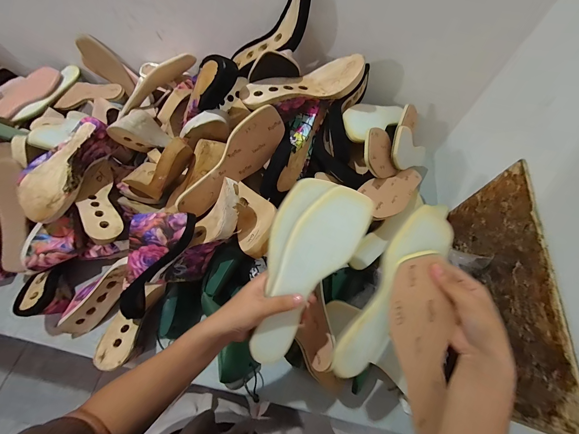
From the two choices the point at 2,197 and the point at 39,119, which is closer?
the point at 2,197

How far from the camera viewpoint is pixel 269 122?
0.439 metres

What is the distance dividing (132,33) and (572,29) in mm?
859

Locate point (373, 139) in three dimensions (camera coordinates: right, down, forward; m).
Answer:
(0.150, -0.139, 0.444)

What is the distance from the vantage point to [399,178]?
544mm

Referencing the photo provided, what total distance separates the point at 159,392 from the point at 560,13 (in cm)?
78.8

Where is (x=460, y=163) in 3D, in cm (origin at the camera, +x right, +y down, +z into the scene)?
(41.2, -13.0, 60.0)

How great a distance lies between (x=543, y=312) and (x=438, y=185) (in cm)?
43.0

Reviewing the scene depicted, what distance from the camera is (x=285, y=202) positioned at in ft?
1.078

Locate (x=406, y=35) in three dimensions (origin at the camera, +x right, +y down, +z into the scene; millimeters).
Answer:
(264, -409, 561)

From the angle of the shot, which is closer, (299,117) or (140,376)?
(140,376)

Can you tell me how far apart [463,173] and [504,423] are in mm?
488

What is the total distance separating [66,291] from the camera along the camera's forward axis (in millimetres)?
536

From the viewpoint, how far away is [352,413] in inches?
18.79

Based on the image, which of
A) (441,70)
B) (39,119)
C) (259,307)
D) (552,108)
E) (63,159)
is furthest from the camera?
(39,119)

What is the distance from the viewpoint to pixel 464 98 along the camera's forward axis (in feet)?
1.907

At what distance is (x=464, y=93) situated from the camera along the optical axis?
576 mm

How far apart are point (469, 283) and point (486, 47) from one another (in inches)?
20.42

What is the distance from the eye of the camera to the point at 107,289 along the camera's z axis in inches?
20.01

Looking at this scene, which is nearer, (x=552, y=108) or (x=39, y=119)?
(x=552, y=108)

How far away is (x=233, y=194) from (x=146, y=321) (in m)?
0.366

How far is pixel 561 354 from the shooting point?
0.296 m

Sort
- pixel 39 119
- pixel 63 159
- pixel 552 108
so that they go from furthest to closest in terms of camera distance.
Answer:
pixel 39 119 > pixel 63 159 > pixel 552 108
